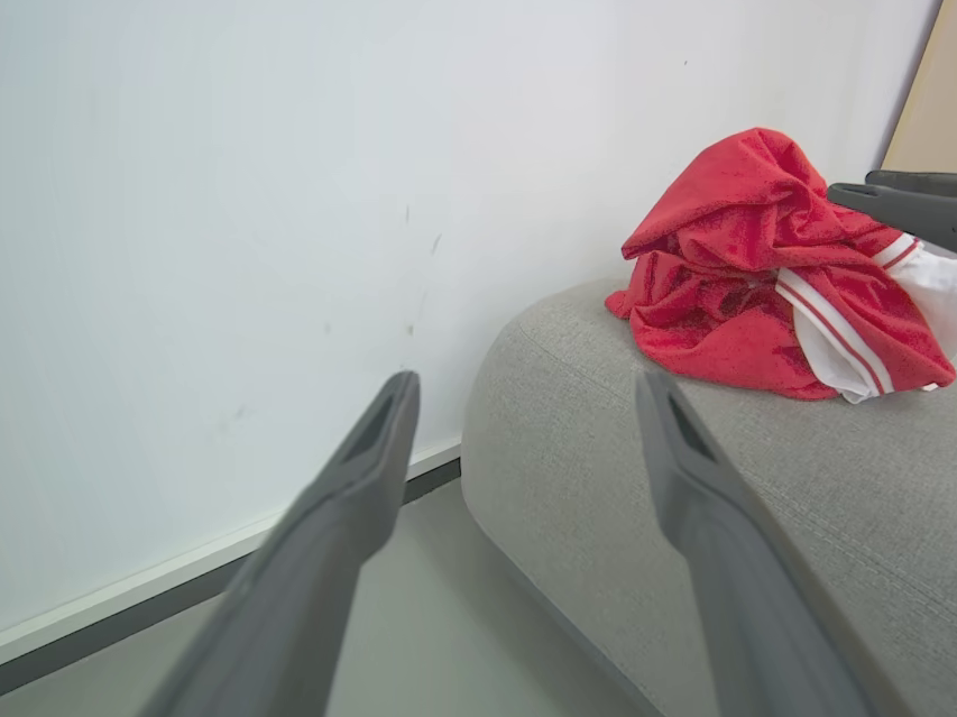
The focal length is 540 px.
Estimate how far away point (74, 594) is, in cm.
46.9
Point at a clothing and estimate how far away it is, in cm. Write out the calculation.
Pixel: (770, 305)
Edges: (655, 205), (928, 386)
Span in pixels = √((928 − 655)² + (386 − 205)²) = 328 px
Actual span ≈ 23.1 cm
Distance from the camera = focal length × actual span / span in pixels = 540 × 23.1 / 328 = 38.0 cm
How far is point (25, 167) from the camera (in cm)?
32.9
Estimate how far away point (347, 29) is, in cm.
42.2
